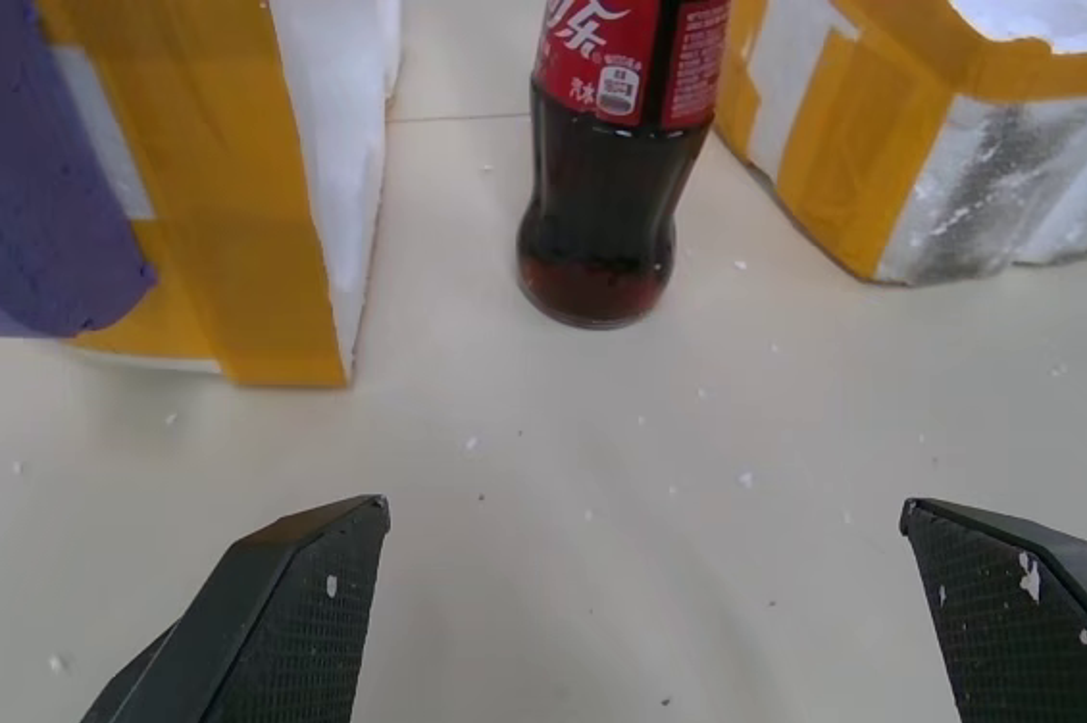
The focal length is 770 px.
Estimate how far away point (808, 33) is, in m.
0.28
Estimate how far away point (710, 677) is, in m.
0.20
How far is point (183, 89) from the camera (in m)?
0.16
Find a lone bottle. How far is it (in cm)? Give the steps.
Pixel: (616, 175)
Endpoints: (534, 144), (691, 170)
Span in the image = sqrt((691 - 534)**2 + (170 - 144)**2) = 159 px
True span ~ 4.8 cm
Depth = focal length * true span / span in the image = 770 * 4.8 / 159 = 23.2 cm
